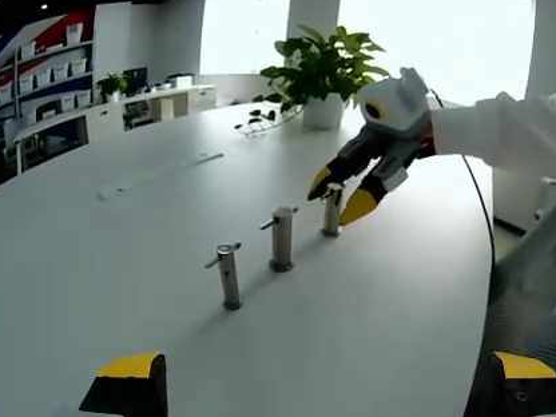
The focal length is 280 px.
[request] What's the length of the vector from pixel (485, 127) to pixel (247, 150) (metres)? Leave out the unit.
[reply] 0.527
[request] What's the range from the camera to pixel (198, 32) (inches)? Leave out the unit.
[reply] 150.0
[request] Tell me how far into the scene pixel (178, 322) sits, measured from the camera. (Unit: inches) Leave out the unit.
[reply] 9.1
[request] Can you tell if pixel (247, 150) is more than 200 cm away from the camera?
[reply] nope
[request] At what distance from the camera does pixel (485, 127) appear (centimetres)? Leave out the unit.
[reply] 27.4
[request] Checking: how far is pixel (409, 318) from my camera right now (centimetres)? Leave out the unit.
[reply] 22.9
